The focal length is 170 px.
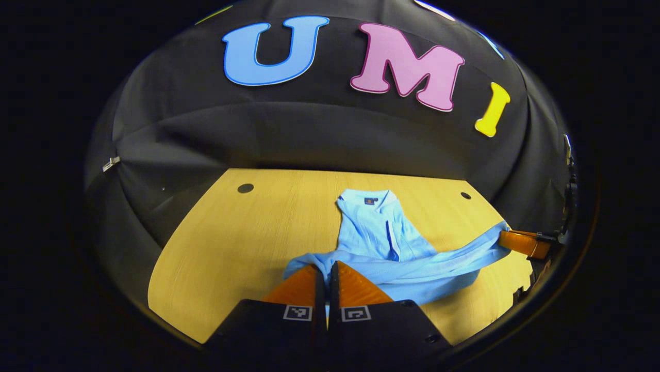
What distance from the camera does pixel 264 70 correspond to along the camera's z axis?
0.297m

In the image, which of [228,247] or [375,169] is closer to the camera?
[228,247]

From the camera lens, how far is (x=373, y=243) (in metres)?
0.321

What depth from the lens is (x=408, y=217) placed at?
41.7 cm

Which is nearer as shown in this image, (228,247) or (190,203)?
(228,247)

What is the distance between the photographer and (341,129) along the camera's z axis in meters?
0.481

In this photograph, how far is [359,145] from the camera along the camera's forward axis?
1.711ft

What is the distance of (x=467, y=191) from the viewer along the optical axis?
54.7 centimetres

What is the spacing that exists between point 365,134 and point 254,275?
1.700 feet

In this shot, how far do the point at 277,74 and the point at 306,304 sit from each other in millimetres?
496

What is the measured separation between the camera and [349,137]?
1.643ft

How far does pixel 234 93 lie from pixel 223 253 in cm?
46.5

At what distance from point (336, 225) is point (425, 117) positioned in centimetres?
47.0

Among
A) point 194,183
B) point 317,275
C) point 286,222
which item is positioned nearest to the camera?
point 317,275

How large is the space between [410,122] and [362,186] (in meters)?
0.290

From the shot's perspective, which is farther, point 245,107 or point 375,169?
point 375,169

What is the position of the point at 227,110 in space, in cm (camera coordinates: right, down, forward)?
(-30.2, -26.6, 37.0)

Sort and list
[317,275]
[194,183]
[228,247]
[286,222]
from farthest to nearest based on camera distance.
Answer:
[194,183] → [286,222] → [228,247] → [317,275]

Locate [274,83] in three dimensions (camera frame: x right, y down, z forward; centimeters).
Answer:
(-14.5, -32.3, 34.1)

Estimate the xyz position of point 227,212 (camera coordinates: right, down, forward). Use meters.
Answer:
(-0.270, 0.069, 0.376)

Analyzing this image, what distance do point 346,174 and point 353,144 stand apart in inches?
5.38

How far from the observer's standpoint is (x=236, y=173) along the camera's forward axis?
1.820 feet

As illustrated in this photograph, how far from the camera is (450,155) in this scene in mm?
527
